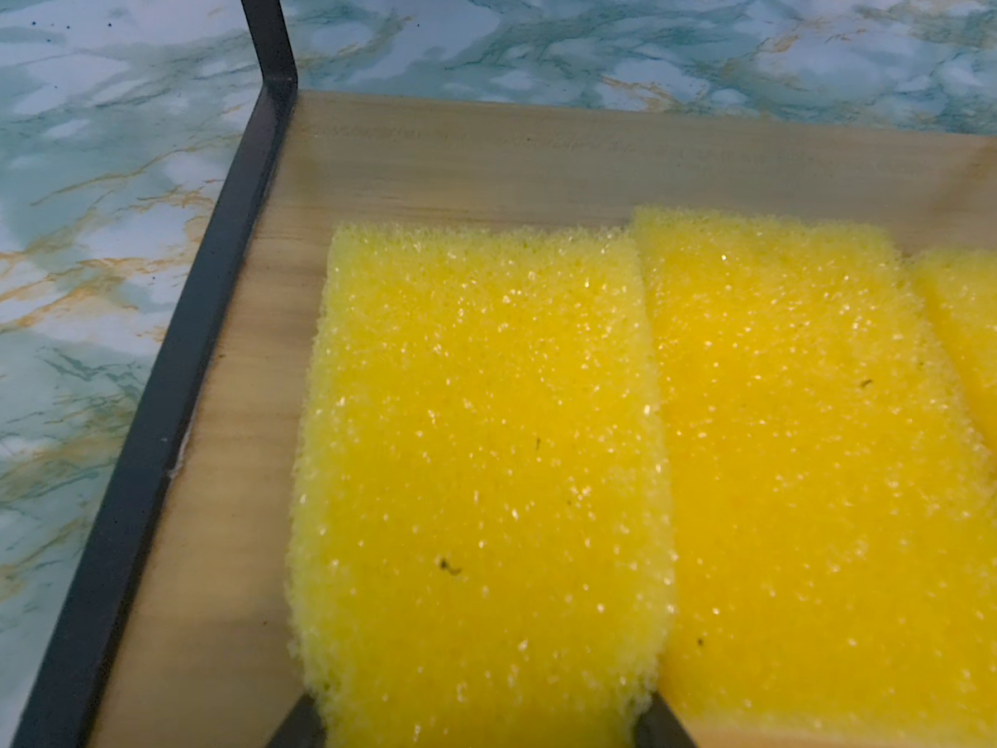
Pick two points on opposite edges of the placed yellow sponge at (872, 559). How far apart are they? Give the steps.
True span ≈ 11.4 cm
Edge pixels: (852, 225), (883, 743)
Apparent span = √((883 − 852)² + (743 − 225)²) = 519 px
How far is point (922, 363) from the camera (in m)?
0.128
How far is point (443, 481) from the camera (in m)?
0.098
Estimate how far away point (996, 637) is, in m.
0.098
